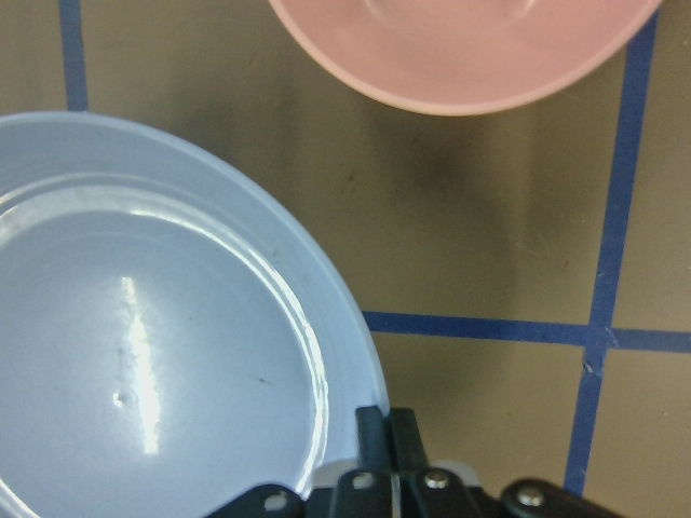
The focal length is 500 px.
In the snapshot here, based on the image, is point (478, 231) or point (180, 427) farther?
point (478, 231)

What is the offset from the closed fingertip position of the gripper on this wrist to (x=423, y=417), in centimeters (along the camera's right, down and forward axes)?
(2.7, 2.4, 9.9)

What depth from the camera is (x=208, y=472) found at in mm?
181

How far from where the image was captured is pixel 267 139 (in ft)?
0.779

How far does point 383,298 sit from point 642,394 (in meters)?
0.134

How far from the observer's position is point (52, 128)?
14.6 centimetres

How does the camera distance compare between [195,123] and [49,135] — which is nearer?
[49,135]

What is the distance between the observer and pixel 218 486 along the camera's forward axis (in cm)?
18.4

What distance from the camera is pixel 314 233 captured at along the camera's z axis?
24.5cm

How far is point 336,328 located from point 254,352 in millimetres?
30

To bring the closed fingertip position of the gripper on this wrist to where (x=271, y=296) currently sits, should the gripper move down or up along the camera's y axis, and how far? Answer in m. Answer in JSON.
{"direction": "up", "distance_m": 0.045}

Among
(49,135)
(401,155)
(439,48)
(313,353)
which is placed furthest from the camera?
(401,155)

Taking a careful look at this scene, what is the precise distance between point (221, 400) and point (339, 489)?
78 millimetres

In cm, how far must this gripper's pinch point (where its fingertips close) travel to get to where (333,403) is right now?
2.4

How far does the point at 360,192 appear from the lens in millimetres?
238

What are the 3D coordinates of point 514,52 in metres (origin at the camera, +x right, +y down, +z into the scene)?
(0.067, -0.083, 0.202)

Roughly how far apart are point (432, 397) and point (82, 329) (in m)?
0.165

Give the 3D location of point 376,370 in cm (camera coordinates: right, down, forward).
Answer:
(1.0, 3.7, 16.9)

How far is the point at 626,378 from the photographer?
0.795 feet

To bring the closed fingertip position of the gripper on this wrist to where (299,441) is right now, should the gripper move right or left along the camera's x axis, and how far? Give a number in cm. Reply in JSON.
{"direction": "left", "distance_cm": 2.9}

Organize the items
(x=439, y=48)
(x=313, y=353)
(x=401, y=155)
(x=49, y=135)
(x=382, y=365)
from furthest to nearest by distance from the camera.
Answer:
(x=382, y=365)
(x=401, y=155)
(x=439, y=48)
(x=313, y=353)
(x=49, y=135)

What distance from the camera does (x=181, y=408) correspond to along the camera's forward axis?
0.581 ft

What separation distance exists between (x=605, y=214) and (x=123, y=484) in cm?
22.7

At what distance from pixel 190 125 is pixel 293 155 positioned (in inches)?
2.03

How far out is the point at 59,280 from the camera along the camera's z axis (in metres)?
0.169

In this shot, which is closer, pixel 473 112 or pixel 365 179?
pixel 473 112

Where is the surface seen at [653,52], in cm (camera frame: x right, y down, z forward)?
(12.9, -8.7, 21.0)
